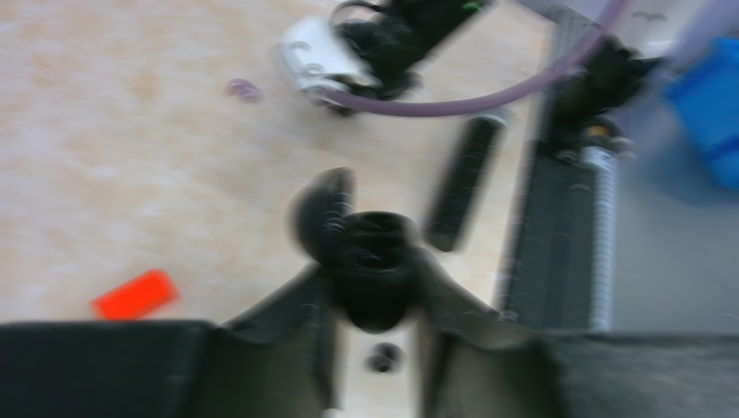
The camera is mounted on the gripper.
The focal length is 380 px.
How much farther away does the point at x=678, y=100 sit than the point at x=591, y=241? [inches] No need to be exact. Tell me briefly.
Looks like 8 in.
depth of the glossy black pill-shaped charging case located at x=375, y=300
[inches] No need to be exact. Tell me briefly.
Its depth is about 4 in.
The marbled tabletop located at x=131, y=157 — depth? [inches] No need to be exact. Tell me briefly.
About 14 in from the camera.
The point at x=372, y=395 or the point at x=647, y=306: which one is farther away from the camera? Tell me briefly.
The point at x=647, y=306 is further away.
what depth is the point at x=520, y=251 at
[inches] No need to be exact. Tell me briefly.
Depth: 18 in.
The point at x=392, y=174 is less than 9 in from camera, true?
nope
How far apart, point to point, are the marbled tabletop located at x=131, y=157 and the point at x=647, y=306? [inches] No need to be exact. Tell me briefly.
Somewhere around 24 in.
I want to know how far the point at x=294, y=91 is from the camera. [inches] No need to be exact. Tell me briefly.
18 in, roughly.
